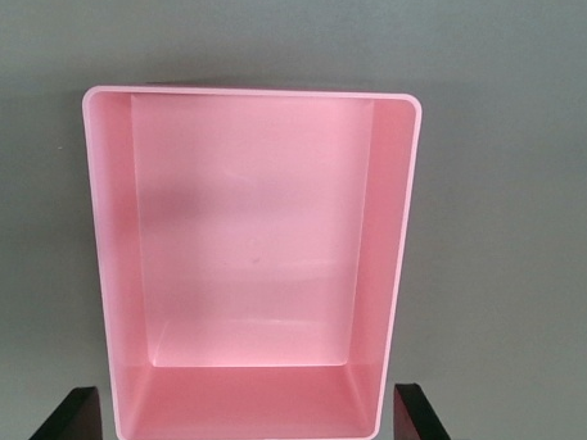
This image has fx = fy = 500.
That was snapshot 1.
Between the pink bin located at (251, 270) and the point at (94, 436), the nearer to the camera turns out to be the point at (94, 436).
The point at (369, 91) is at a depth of 45 cm.
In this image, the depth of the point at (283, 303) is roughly 52 cm.
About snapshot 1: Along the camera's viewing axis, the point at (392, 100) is 37 cm out.
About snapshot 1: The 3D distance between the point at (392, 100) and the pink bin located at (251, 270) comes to 23 cm.
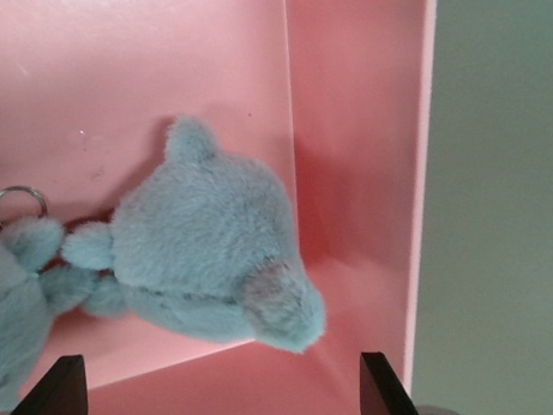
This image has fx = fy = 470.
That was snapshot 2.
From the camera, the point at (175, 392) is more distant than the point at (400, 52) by 11 cm.
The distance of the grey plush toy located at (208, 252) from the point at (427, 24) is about 12 cm.
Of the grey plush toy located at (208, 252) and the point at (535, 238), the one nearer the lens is the grey plush toy located at (208, 252).
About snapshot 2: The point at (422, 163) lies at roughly 17 cm from the camera.
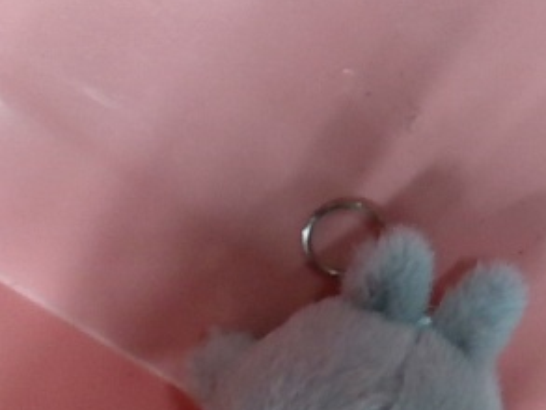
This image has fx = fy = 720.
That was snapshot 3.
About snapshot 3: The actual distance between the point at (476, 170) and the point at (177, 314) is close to 10 cm.
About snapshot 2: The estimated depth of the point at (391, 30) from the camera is 16 cm.
